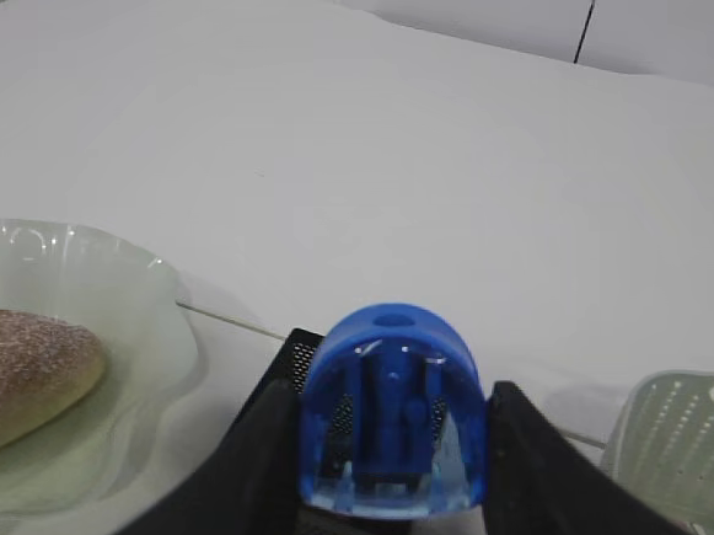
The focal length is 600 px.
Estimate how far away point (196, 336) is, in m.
0.39
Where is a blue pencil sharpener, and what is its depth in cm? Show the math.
Location: (393, 400)
Opposite edges: (392, 304), (392, 518)
Size in pixels = 518 - 304 = 214 px
Real size: about 4.0 cm
Depth = focal length * real size / size in pixels = 600 * 4.0 / 214 = 11.2 cm
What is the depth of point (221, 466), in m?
0.09
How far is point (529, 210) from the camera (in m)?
0.53
